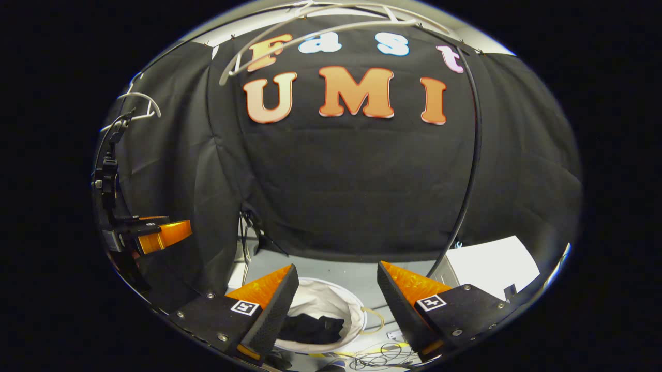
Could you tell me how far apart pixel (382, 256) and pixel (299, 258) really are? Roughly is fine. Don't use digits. twenty-four inches
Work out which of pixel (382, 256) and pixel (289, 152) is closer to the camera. pixel (289, 152)
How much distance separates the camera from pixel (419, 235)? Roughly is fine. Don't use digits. thirty-seven inches
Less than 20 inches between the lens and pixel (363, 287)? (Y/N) N
